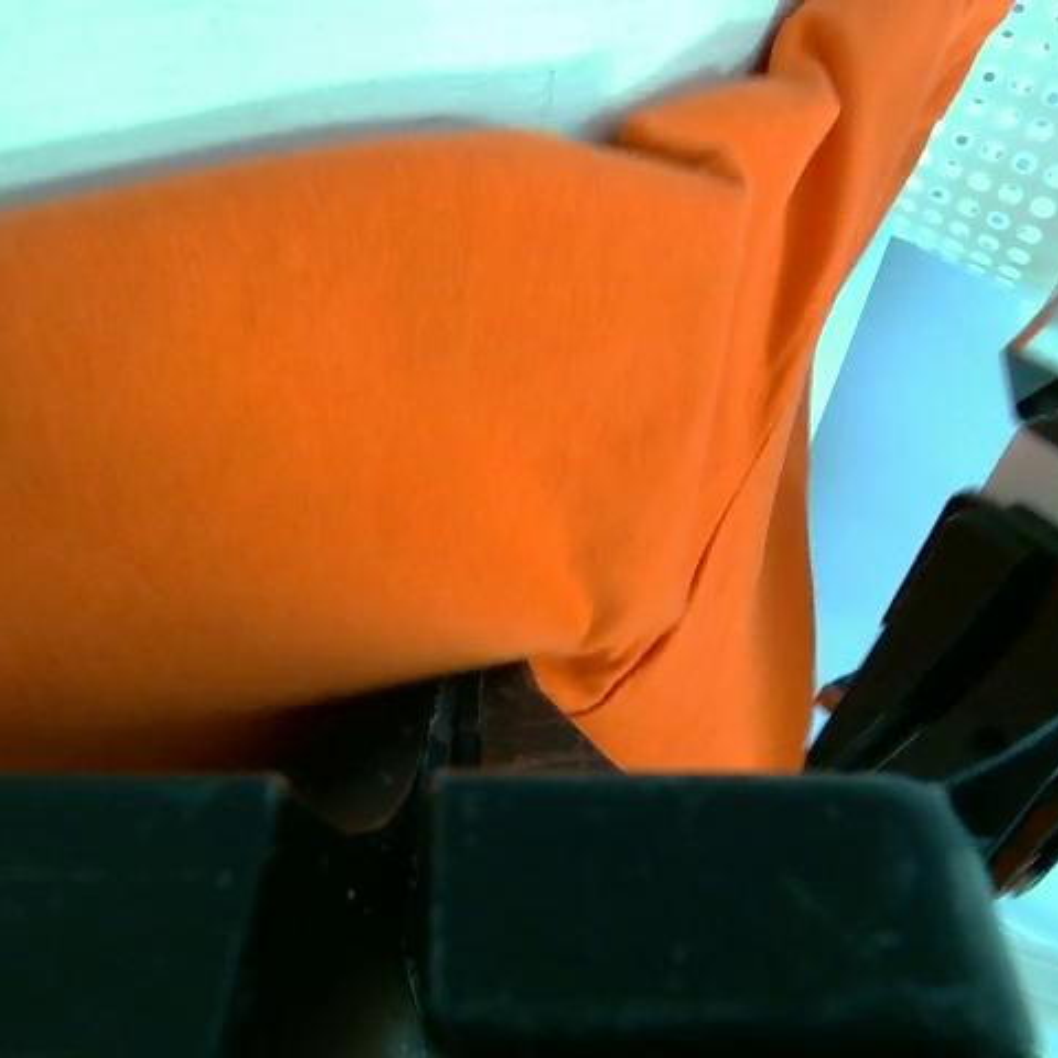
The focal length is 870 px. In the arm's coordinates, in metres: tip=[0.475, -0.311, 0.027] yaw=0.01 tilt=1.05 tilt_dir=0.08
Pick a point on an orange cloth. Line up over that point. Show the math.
Orange cloth: pixel (197, 452)
Where the gripper would land: (474, 634)
Error right in the picture ~ -0.036 m
Error up in the picture ~ 0.067 m
Picture right, in the arm's axes = (cos(yaw), sin(yaw)) = (cos(0.01), sin(0.01)) = (1.000, 0.010)
Picture up, in the arm's axes = (-sin(yaw), cos(yaw)) = (-0.010, 1.000)
Move = error right * picture right + error up * picture up = -0.036 * (1.000, 0.010) + 0.067 * (-0.010, 1.000) = (-0.037, 0.067) m
New position = tip + move = (0.475, -0.311) + (-0.037, 0.067) = (0.438, -0.244) m
Distance to move = sqrt((-0.037)**2 + 0.067**2) = 0.077 m
Already lined up (within 0.02 m)? 0.077 >= 0.02, so no
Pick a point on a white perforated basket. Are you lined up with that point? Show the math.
White perforated basket: pixel (1010, 197)
Where the gripper would land: (474, 634)
Error right in the picture ~ 0.314 m
Error up in the picture ~ -0.040 m (measured parallel to the ground, though from here the point appears above the landing spot)
Picture right, in the arm's axes = (cos(yaw), sin(yaw)) = (cos(0.01), sin(0.01)) = (1.000, 0.010)
Picture up, in the arm's axes = (-sin(yaw), cos(yaw)) = (-0.010, 1.000)
Move = error right * picture right + error up * picture up = 0.314 * (1.000, 0.010) + (-0.040) * (-0.010, 1.000) = (0.314, -0.037) m
New position = tip + move = (0.475, -0.311) + (0.314, -0.037) = (0.789, -0.348) m
Distance to move = sqrt(0.314**2 + (-0.037)**2) = 0.316 m
Lined up (within 0.02 m)? 0.316 >= 0.02, so no
